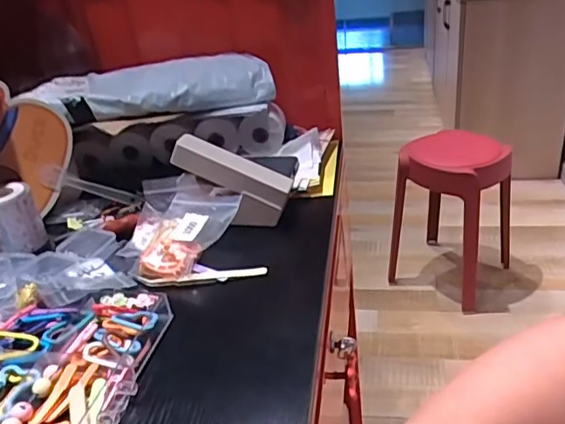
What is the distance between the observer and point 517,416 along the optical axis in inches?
10.48

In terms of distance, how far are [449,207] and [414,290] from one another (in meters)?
0.32

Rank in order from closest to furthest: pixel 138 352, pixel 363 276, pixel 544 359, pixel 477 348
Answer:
1. pixel 544 359
2. pixel 138 352
3. pixel 477 348
4. pixel 363 276

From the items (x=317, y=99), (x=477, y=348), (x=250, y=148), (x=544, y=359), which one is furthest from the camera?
(x=477, y=348)

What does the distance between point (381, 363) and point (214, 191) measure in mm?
921

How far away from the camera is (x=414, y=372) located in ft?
4.24

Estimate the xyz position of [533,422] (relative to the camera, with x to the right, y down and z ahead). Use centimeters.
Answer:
(13.1, 11.0, 27.2)

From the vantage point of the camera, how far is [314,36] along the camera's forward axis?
0.72 m

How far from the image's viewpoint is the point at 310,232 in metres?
0.60

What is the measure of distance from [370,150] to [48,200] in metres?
1.71

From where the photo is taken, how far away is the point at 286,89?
31.11 inches

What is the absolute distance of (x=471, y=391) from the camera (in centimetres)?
27.5

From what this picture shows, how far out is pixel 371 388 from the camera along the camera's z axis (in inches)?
50.20

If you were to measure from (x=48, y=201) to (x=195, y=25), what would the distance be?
0.30m

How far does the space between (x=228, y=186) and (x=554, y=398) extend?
376 mm

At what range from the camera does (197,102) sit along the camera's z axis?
0.64m

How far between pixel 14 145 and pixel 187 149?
198 mm

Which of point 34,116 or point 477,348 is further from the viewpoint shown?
point 477,348

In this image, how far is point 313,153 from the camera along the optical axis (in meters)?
0.66

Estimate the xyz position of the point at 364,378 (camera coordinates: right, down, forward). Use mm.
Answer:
(200, 408, 1304)

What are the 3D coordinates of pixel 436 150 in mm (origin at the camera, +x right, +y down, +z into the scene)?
(388, -155, 1327)

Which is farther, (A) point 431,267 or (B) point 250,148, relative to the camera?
(A) point 431,267

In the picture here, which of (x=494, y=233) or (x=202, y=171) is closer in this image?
(x=202, y=171)
